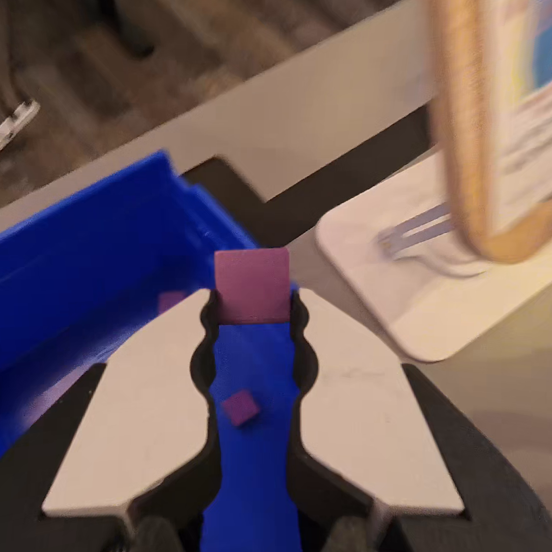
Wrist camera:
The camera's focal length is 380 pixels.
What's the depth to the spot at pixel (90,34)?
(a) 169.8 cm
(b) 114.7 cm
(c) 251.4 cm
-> a
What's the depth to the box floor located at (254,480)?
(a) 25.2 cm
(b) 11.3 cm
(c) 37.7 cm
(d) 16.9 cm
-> a
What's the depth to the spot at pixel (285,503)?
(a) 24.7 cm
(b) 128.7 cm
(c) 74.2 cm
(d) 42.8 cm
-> a
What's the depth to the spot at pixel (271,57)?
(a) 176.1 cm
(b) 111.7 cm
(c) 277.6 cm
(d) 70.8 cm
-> a
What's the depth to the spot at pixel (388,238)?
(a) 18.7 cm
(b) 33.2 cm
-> b
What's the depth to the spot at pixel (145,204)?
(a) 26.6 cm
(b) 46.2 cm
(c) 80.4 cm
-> a
